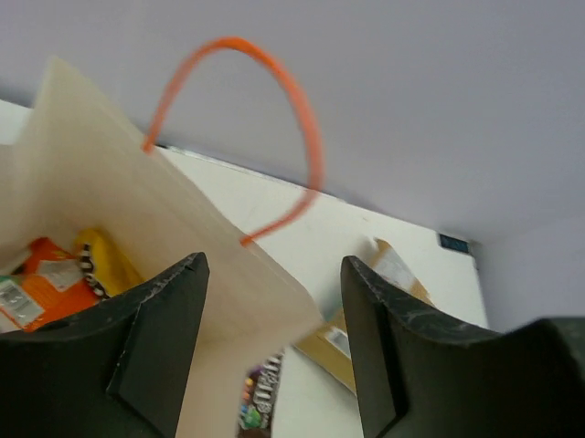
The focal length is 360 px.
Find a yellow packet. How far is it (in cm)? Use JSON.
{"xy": [111, 274], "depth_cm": 34.3}
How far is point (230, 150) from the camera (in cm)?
52.3
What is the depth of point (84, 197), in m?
0.28
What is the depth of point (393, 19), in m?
0.33
